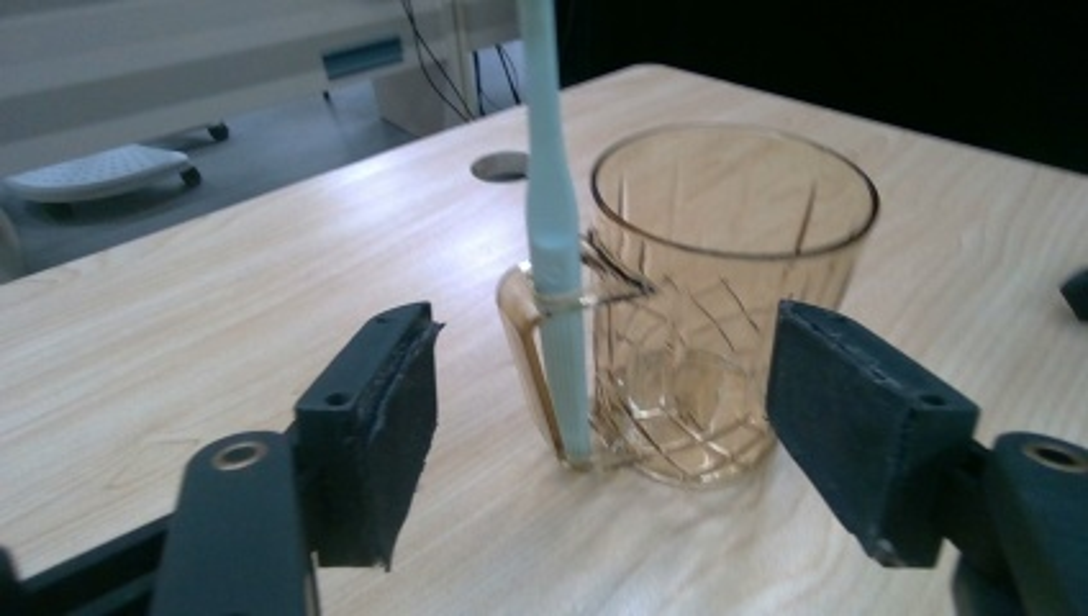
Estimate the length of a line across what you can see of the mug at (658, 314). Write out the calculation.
Actual size ≈ 12.6 cm
Endpoints: (590, 463), (747, 125)
Size in pixels = √((747 − 590)² + (463 − 125)²) = 373 px
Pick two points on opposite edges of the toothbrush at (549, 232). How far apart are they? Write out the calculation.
Actual size ≈ 1.2 cm
Endpoints: (530, 234), (578, 231)
Size in pixels = √((578 − 530)² + (234 − 231)²) = 48 px
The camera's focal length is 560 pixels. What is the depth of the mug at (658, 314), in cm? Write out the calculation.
Distance from the camera = focal length × actual size ÷ size in pixels = 560 × 12.6 ÷ 373 = 18.9 cm
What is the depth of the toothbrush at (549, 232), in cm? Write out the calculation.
Distance from the camera = focal length × actual size ÷ size in pixels = 560 × 1.2 ÷ 48 = 14.0 cm
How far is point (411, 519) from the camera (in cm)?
18.9
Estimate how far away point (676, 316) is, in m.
0.146
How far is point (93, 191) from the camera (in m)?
1.539
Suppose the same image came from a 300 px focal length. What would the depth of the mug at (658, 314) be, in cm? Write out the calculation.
Distance from the camera = focal length × actual size ÷ size in pixels = 300 × 12.6 ÷ 373 = 10.1 cm
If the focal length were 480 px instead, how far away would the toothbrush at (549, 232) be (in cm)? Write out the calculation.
Distance from the camera = focal length × actual size ÷ size in pixels = 480 × 1.2 ÷ 48 = 12.0 cm
